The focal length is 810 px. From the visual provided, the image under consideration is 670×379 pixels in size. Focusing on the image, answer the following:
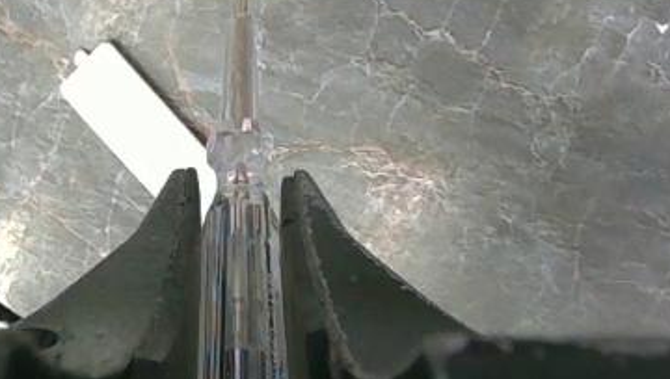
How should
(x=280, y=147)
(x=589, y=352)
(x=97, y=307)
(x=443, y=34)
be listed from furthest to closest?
1. (x=280, y=147)
2. (x=443, y=34)
3. (x=97, y=307)
4. (x=589, y=352)

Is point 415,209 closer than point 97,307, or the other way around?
point 97,307

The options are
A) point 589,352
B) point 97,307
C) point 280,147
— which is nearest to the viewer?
point 589,352

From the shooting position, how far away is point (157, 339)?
0.076 m

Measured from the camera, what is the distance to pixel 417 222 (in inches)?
9.41

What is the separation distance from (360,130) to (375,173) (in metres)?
0.013

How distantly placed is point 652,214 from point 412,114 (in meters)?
0.069

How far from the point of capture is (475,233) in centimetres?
23.7

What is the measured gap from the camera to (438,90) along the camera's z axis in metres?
0.223

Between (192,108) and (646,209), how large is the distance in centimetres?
12.9

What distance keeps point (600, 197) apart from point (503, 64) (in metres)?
0.045

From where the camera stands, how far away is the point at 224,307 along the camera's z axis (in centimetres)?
11.1

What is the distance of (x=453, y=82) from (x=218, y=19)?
0.224 ft

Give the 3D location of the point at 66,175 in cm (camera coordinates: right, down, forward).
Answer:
(-8.7, -0.4, 25.4)

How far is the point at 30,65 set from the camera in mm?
241

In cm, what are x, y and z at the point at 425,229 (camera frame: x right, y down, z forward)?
(2.6, 1.1, 24.0)

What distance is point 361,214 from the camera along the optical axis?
241mm

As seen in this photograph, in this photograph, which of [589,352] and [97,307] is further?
[97,307]

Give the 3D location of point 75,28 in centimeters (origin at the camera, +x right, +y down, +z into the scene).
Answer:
(-7.9, -4.9, 23.4)

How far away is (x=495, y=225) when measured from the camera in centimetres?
23.6

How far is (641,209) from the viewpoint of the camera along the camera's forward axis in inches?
8.93

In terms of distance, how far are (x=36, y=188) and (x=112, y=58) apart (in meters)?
0.056
